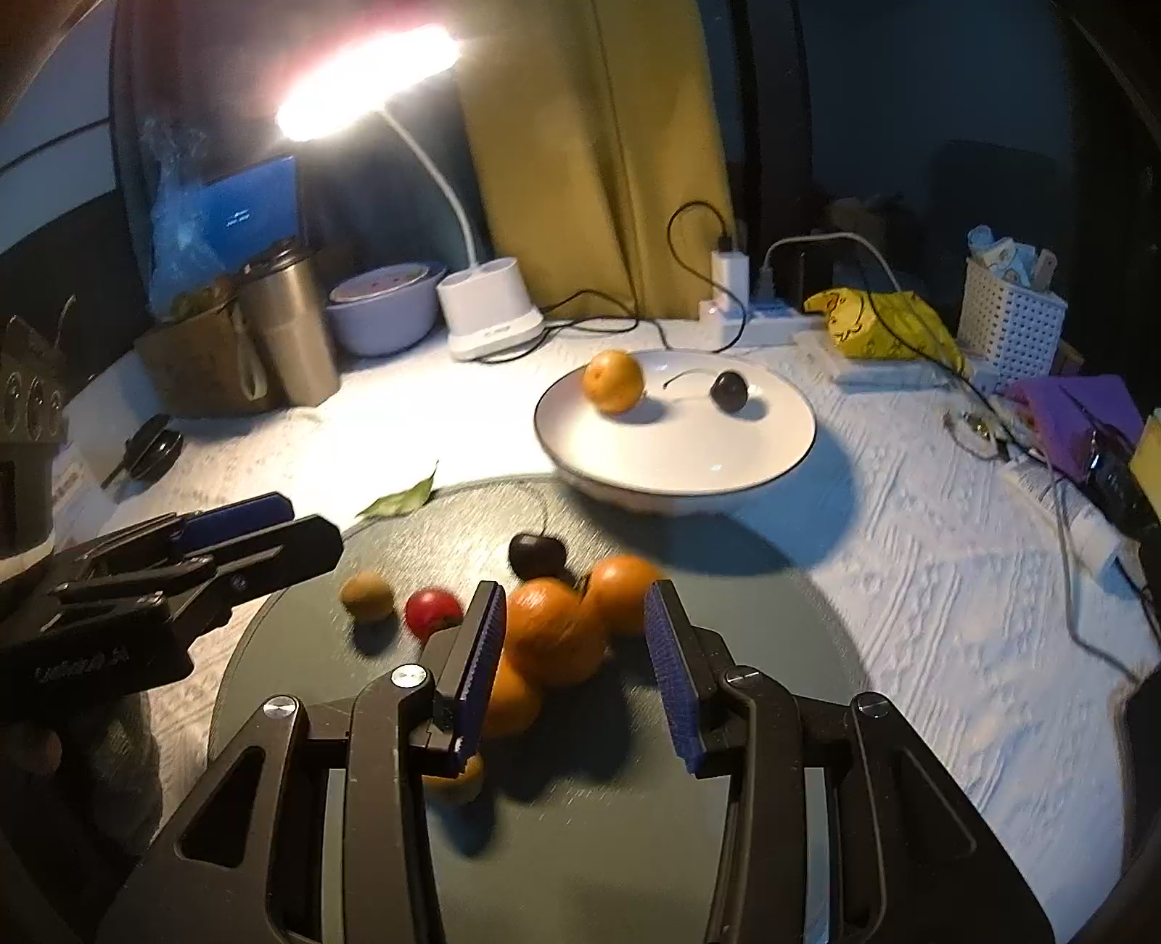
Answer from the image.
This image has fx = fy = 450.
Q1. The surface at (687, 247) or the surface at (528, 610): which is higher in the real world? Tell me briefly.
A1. It's the surface at (687, 247).

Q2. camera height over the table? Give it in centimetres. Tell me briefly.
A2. It's 17.6 centimeters up.

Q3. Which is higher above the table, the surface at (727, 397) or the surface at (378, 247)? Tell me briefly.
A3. It's the surface at (378, 247).

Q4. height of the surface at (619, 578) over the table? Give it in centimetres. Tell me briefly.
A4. Its height is 3.2 centimeters.

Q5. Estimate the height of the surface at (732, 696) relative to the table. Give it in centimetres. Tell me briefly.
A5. Its height is 9.5 centimeters.

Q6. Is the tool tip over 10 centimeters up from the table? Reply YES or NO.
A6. NO

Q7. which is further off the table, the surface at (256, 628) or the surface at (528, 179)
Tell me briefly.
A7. It's the surface at (528, 179).

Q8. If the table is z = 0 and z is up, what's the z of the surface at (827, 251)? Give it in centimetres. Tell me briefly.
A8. It's 9.6 centimeters up.

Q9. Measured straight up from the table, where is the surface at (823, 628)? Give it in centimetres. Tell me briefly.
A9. Its height is 0.0 centimeters.

